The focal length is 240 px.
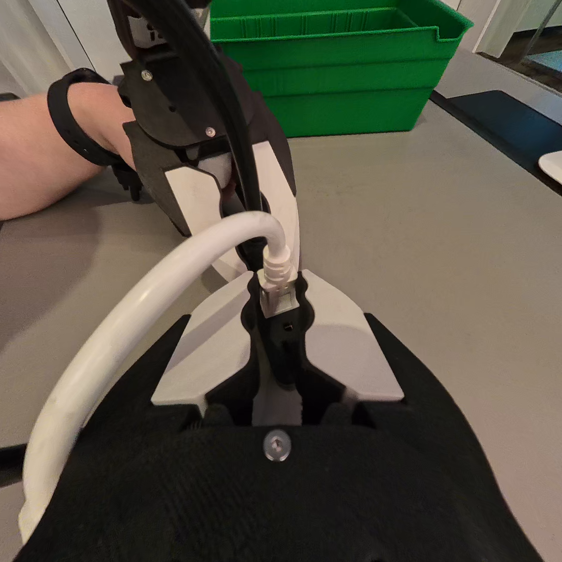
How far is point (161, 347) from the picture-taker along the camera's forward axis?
7.9cm

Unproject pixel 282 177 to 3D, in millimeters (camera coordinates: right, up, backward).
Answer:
(1, 71, -161)

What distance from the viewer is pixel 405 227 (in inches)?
9.19

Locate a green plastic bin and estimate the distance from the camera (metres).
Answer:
[334, 76], 0.258 metres

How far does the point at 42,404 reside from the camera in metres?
0.162

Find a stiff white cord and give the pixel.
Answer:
[127, 310]

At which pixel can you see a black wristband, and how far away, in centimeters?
[70, 118], 18.7 centimeters

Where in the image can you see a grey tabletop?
[426,243]

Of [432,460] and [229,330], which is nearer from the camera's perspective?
[432,460]

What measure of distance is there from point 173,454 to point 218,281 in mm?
167

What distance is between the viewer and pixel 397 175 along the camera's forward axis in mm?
276

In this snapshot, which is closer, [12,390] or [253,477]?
[253,477]

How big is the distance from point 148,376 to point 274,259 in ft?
0.225

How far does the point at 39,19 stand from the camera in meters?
1.557

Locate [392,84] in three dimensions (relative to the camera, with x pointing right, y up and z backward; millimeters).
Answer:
(128, 224, -269)

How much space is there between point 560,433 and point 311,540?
202 mm

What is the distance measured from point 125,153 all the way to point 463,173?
342 millimetres

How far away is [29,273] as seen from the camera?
0.219m

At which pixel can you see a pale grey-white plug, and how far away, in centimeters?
(278,299), 14.2 centimeters

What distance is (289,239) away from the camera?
0.163 meters

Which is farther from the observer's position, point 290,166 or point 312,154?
point 312,154

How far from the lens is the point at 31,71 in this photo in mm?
1679
